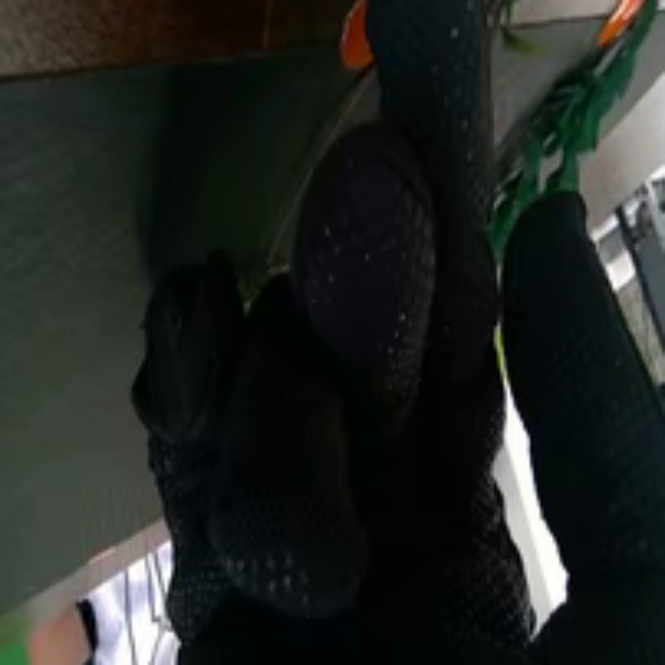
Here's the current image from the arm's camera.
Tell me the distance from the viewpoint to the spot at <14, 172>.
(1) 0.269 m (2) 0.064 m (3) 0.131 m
(2) 0.064 m

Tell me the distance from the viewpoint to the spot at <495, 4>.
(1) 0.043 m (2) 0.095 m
(2) 0.095 m

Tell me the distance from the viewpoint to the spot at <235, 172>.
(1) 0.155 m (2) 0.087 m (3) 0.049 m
(2) 0.087 m

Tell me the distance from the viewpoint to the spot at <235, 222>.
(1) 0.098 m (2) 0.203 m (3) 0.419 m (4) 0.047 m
(1) 0.098 m

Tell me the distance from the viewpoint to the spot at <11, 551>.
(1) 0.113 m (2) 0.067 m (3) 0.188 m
(3) 0.188 m

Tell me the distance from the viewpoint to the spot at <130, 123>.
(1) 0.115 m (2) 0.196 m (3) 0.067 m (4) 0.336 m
(3) 0.067 m

